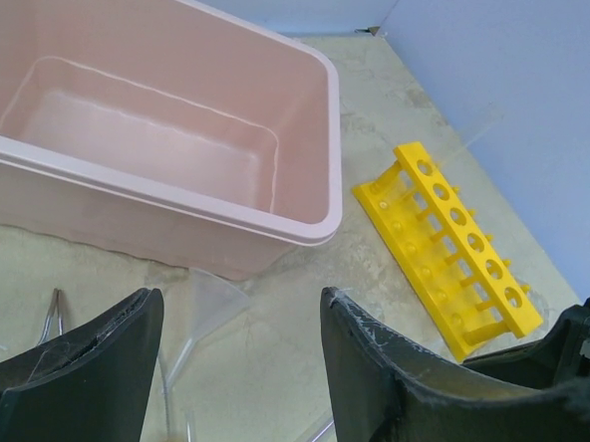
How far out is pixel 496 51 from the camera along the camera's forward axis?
26.19 inches

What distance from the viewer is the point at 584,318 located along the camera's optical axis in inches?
10.41

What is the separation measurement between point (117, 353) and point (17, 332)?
0.923 ft

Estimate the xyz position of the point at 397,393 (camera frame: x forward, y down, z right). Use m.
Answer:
(0.069, 0.027, 0.016)

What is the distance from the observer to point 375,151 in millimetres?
609

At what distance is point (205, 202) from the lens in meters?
0.273

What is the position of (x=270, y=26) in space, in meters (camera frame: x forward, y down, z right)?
(0.661, -0.301, -0.039)

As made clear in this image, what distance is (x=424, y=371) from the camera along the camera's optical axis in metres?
0.078

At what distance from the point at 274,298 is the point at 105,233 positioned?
17.4 centimetres

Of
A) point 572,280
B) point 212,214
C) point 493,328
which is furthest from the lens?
point 572,280

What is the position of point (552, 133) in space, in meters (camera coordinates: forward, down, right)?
(0.632, -0.123, 0.363)

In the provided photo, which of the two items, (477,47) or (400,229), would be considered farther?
(477,47)

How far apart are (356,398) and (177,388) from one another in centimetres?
28.8

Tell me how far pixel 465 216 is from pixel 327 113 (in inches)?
7.91

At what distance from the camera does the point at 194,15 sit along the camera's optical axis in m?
0.371

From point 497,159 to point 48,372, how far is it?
73.5cm

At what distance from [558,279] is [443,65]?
380 millimetres

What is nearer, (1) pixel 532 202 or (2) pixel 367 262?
(2) pixel 367 262

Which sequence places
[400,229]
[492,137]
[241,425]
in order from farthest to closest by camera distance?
[492,137]
[400,229]
[241,425]

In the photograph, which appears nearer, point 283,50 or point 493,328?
point 283,50

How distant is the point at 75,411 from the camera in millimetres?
75

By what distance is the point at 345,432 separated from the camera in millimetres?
108

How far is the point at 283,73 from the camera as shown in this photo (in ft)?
1.374
